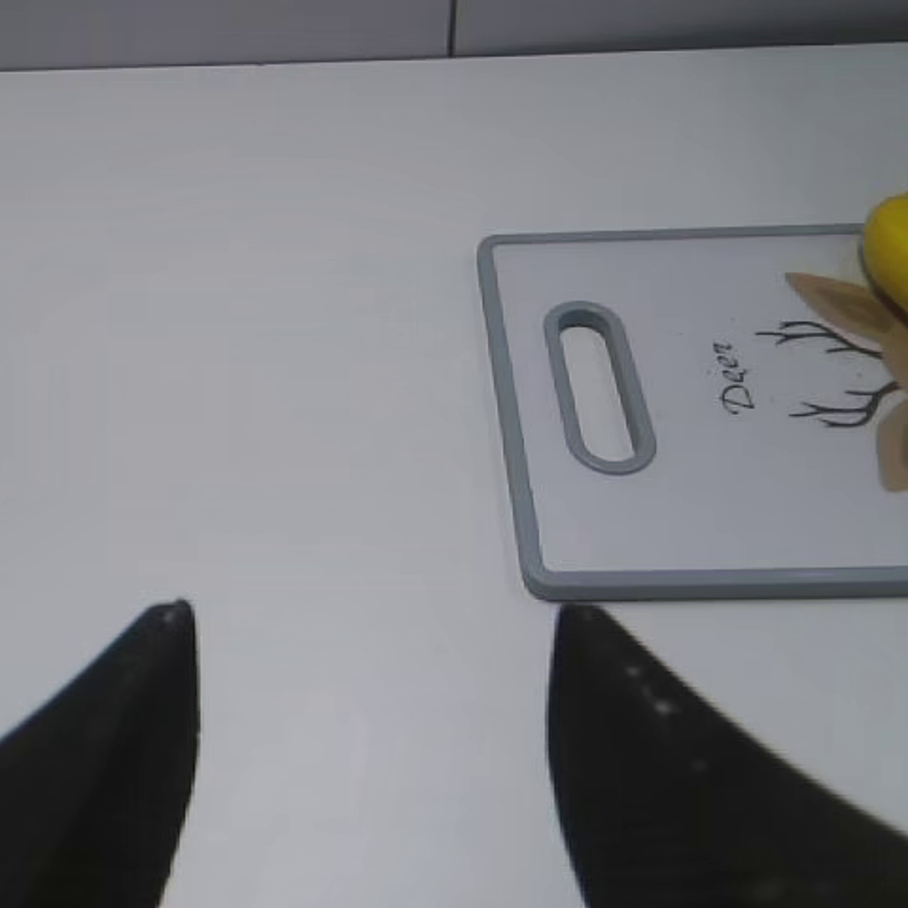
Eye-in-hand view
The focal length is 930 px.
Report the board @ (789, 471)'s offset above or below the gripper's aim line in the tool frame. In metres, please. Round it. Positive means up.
-0.09
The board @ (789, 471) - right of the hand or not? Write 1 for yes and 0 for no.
1
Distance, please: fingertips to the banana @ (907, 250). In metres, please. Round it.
0.45
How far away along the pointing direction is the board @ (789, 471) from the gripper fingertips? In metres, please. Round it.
0.28
